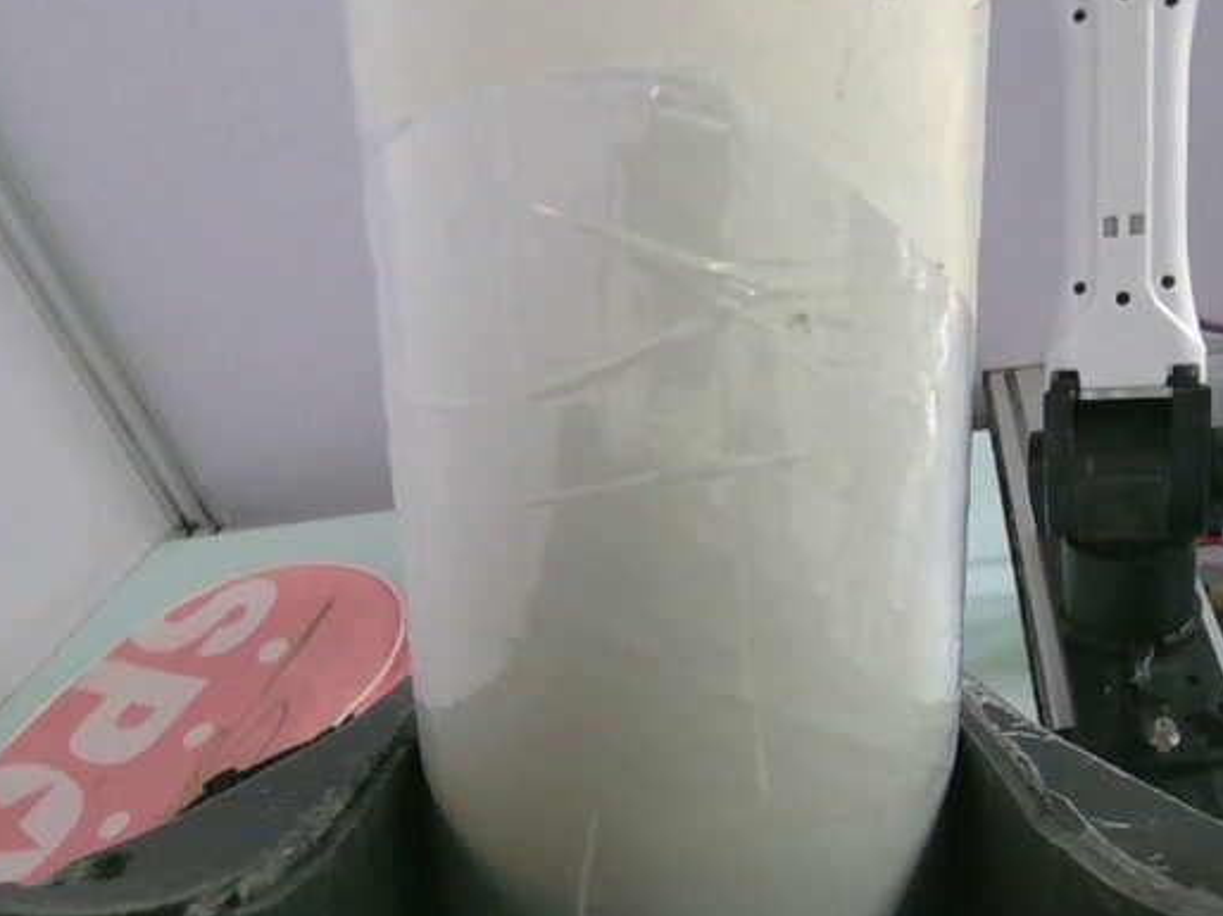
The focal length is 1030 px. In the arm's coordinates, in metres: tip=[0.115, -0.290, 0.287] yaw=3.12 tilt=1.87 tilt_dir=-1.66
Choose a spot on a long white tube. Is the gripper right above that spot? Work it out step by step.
Long white tube: pixel (676, 148)
Spot straight below the gripper: below the picture
Offset right in the picture ≈ 0.018 m
Offset up in the picture ≈ -0.039 m, after correcting for the viewing angle (in raw pixels, the point is above the landing spot)
Picture right, in the arm's axes = (cos(yaw), sin(yaw)) = (cos(3.12), sin(3.12)) = (-1.000, 0.022)
Picture up, in the arm's axes = (-sin(yaw), cos(yaw)) = (-0.022, -1.000)
Move = offset right * picture right + offset up * picture up = 0.018 * (-1.000, 0.022) + (-0.039) * (-0.022, -1.000) = (-0.017, 0.039) m
New position = tip + move = (0.115, -0.290) + (-0.017, 0.039) = (0.098, -0.251) m
Length of the move = sqrt((-0.017)^2 + 0.039^2) = 0.043 m
Lined up (within 0.02 m)? 0.043 >= 0.02, so no
